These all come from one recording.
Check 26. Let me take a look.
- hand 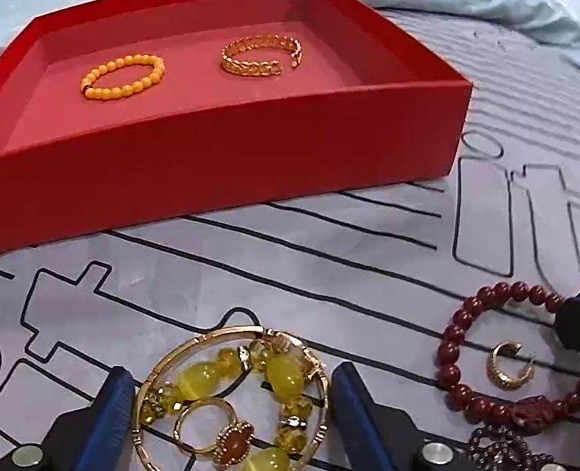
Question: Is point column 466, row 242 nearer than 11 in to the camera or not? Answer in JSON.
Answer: {"value": true}

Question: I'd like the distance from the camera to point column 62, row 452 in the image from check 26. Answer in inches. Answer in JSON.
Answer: {"value_in": 2.8}

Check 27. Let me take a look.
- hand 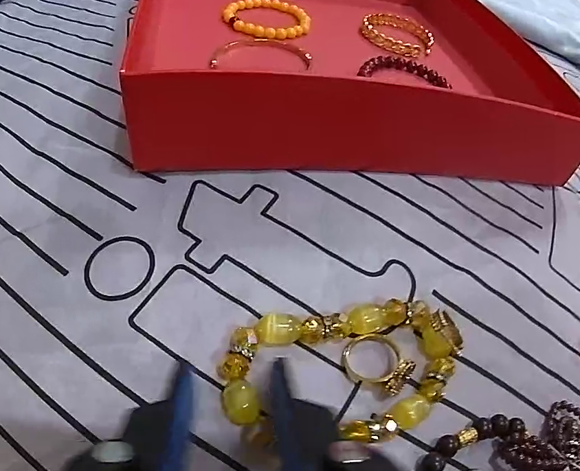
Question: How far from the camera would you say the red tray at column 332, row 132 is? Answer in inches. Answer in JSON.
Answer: {"value_in": 6.5}

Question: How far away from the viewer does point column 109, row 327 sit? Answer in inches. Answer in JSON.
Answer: {"value_in": 5.0}

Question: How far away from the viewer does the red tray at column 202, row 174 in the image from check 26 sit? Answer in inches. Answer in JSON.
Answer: {"value_in": 6.1}

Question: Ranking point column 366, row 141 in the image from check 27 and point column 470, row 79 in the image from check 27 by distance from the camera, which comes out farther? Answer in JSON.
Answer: {"value": "point column 470, row 79 in the image from check 27"}

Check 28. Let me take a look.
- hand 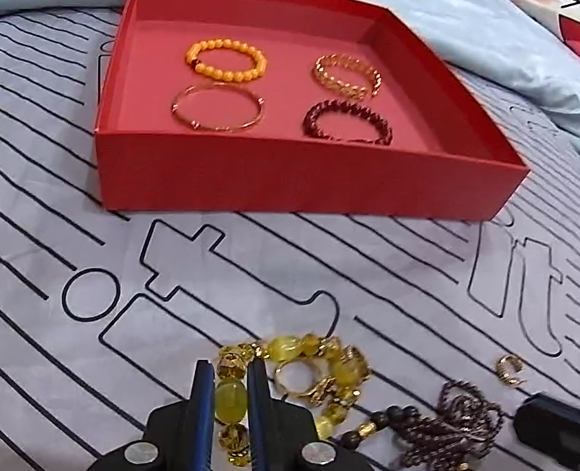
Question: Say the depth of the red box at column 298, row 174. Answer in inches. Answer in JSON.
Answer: {"value_in": 7.7}

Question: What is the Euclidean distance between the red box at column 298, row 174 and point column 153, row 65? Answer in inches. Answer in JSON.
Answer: {"value_in": 6.4}

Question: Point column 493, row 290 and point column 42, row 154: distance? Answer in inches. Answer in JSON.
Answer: {"value_in": 10.6}

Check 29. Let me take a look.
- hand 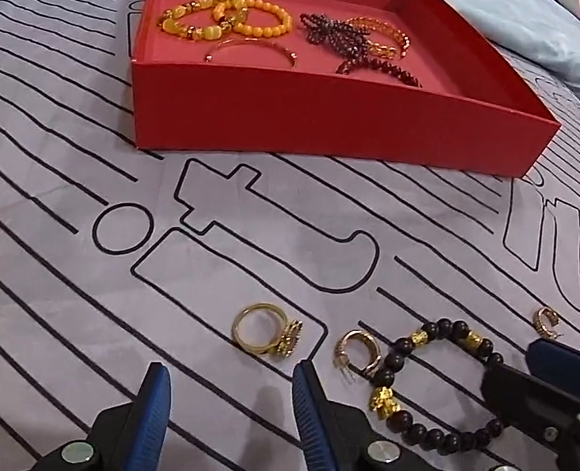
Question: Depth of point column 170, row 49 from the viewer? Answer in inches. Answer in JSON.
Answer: {"value_in": 9.8}

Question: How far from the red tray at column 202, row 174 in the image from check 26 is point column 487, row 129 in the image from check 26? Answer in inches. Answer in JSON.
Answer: {"value_in": 6.9}

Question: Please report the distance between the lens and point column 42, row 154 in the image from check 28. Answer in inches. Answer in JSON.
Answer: {"value_in": 8.0}

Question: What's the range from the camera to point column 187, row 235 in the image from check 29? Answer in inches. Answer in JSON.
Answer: {"value_in": 6.6}

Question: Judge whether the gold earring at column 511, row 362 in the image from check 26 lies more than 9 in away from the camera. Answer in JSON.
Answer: {"value": false}

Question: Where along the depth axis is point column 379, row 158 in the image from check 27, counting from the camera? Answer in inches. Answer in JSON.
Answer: {"value_in": 7.2}

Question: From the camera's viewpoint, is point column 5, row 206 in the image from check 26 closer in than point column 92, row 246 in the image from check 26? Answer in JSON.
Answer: {"value": true}

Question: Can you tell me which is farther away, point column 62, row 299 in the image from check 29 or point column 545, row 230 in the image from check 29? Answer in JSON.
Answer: {"value": "point column 545, row 230 in the image from check 29"}

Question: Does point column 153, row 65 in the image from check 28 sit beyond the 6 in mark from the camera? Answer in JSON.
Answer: {"value": true}

